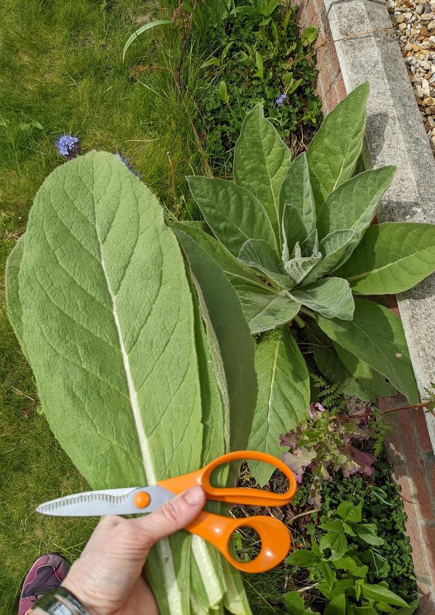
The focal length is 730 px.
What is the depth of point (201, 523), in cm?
59.4
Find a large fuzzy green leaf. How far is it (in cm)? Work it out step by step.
Position in the image: (114, 336)
Edge pixels: (79, 158), (169, 609)
Apparent size = √((169 - 79)² + (609 - 158)²) = 460 px
Real size ≈ 36.1 cm
Distance = focal length · real size / apparent size = 730 · 36.1 / 460 = 57.3 cm
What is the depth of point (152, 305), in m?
0.58
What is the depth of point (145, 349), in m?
0.58
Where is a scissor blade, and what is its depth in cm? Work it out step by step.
Position in the image: (105, 502)
Edge pixels: (37, 508), (174, 495)
Apparent size = √((174 - 37)² + (508 - 495)²) = 138 px
Real size ≈ 11.1 cm
Distance = focal length · real size / apparent size = 730 · 11.1 / 138 = 58.7 cm
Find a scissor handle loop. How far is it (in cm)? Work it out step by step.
Position in the image: (235, 492)
Edge pixels: (160, 480), (295, 484)
Apparent size = √((295 - 160)² + (484 - 480)²) = 135 px
Real size ≈ 11.2 cm
Distance = focal length · real size / apparent size = 730 · 11.2 / 135 = 60.6 cm
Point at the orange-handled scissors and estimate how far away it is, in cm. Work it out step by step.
Position in the image: (204, 520)
Edge pixels: (40, 505), (284, 525)
Apparent size = √((284 - 40)² + (525 - 505)²) = 245 px
Real size ≈ 19.9 cm
Distance = focal length · real size / apparent size = 730 · 19.9 / 245 = 59.3 cm
